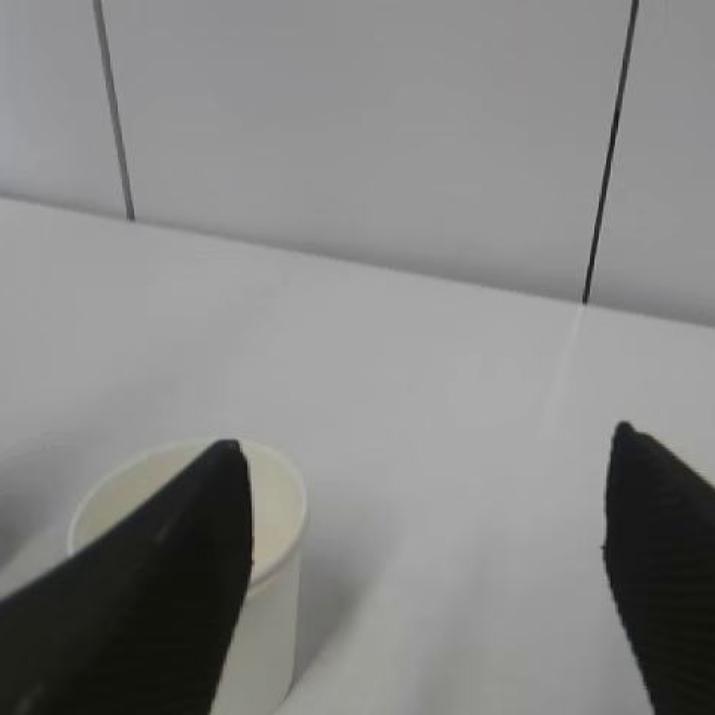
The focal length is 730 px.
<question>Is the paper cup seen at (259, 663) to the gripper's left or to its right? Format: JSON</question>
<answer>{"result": "left"}</answer>
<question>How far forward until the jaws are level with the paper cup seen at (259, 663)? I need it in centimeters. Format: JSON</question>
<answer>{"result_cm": 7.8}</answer>
